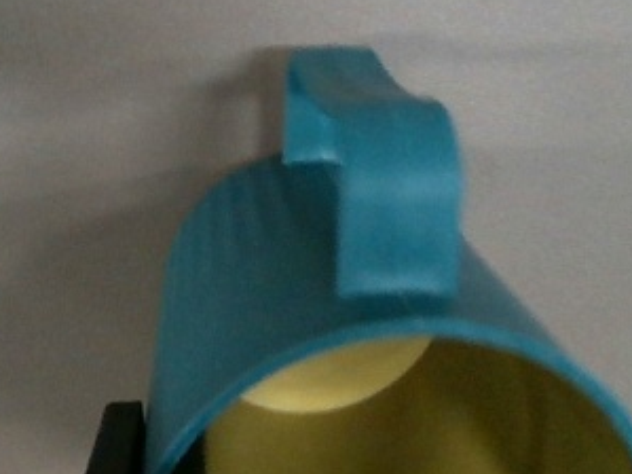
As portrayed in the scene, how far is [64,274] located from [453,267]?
118mm

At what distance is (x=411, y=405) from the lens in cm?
21.2

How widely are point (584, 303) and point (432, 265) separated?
0.393ft

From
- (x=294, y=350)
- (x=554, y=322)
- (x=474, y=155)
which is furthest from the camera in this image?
(x=554, y=322)

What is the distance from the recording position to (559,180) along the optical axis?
21.5 cm

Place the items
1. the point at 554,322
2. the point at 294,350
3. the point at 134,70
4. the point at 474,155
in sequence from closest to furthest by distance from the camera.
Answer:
the point at 294,350 → the point at 134,70 → the point at 474,155 → the point at 554,322

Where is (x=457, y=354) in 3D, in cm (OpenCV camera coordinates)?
(3.3, 2.7, 20.5)

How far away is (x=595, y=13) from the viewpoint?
19.9 cm

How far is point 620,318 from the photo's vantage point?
0.765 ft

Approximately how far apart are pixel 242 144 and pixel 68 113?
0.043m

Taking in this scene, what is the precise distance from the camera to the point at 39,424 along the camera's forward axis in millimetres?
222

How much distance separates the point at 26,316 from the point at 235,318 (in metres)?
0.098

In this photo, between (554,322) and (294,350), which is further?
(554,322)

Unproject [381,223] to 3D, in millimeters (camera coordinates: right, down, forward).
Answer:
(9, -2, 120)

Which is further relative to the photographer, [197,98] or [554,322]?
[554,322]

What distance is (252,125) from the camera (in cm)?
19.8

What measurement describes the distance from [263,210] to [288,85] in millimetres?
34

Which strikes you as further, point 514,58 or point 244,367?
point 514,58

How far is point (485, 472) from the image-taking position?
185 millimetres

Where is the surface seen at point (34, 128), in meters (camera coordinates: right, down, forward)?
(-0.068, -0.026, 0.190)

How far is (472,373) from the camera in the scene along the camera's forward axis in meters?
0.198

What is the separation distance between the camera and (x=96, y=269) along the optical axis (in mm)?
207

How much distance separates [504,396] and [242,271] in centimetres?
7.0
